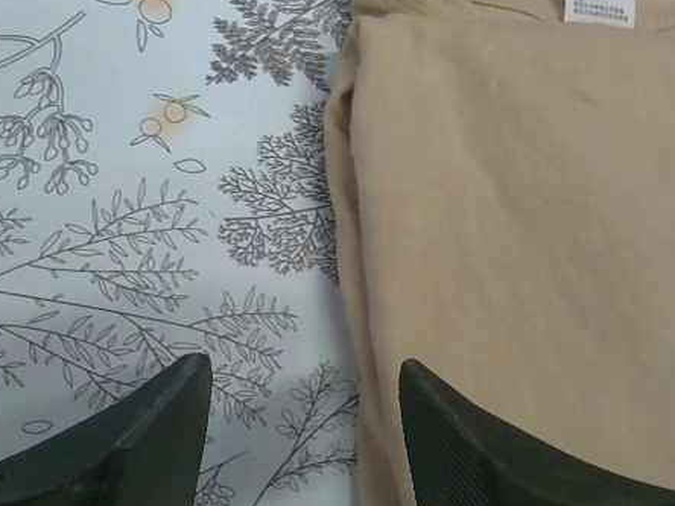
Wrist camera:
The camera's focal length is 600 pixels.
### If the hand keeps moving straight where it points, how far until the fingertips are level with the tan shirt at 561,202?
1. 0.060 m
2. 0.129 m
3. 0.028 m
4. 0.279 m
1

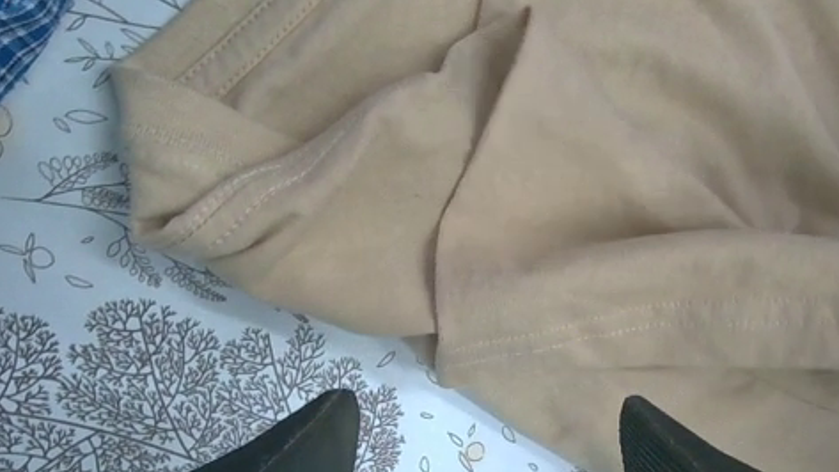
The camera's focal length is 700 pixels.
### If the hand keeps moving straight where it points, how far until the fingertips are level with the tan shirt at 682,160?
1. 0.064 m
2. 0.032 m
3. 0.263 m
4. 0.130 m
4

